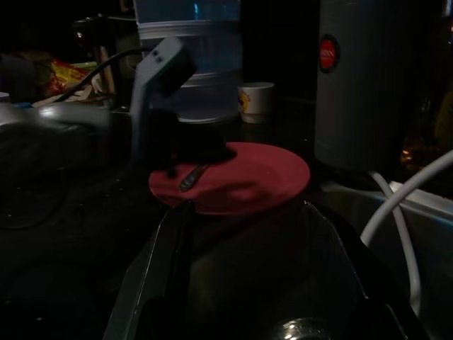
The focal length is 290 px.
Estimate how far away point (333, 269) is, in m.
0.083
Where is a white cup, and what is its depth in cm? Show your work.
Position in the image: (257, 101)
Opposite edges: (239, 103), (272, 103)
Size in pixels = 272 - 239 = 33 px
Real size ≈ 7.2 cm
Distance from the camera = focal length * real size / size in pixels = 290 * 7.2 / 33 = 63.3 cm
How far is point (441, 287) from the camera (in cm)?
36.4
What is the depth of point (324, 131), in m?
0.416
